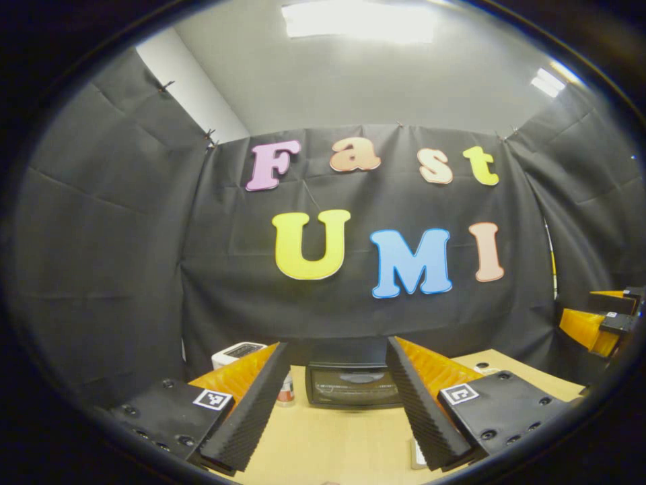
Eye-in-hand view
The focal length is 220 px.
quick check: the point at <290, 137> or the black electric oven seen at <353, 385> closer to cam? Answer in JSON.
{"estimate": "black electric oven seen at <353, 385>"}
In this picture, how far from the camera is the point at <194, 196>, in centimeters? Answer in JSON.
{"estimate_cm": 109.9}
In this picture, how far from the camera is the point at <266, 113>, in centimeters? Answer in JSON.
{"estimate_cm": 233.3}
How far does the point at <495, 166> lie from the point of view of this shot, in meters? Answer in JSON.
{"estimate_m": 0.944}
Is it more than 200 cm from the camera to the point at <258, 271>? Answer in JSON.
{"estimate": false}
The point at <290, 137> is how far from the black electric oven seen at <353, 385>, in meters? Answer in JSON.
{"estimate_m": 1.441}
